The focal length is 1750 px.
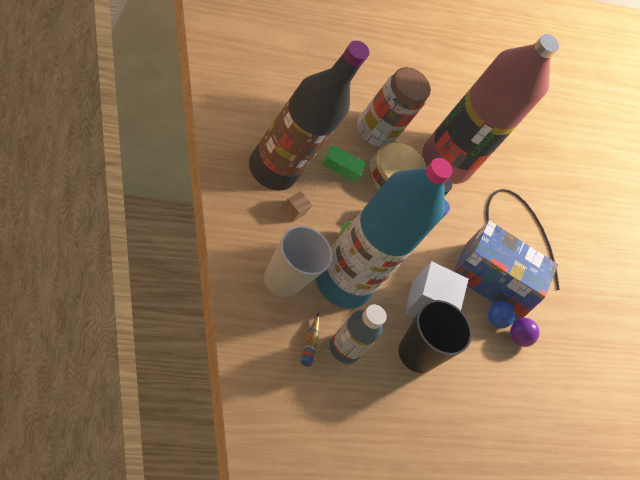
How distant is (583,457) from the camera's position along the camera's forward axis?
2497 millimetres

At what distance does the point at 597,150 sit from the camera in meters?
2.81

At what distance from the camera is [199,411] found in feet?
10.48

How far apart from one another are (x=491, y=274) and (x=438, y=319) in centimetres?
12.8

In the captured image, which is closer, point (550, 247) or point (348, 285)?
point (348, 285)

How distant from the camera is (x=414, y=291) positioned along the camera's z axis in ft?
8.19

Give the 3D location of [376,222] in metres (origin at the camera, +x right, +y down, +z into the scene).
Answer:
(0.074, -0.023, 2.305)

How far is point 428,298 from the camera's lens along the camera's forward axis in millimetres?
2451

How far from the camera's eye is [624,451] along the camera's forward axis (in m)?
2.53

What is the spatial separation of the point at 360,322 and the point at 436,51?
609 millimetres

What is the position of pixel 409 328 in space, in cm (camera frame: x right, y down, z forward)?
(12.4, 12.3, 242.2)

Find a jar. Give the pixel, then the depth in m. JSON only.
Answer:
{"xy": [394, 107], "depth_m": 2.542}

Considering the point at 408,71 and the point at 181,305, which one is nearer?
the point at 408,71

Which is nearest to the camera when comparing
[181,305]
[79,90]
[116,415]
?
[116,415]

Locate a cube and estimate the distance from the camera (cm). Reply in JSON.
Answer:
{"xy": [436, 288], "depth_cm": 246.2}

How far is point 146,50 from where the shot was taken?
116.64 inches

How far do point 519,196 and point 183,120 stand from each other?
74.4cm

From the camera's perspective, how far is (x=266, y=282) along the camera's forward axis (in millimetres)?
2418

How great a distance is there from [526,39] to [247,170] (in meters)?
0.62
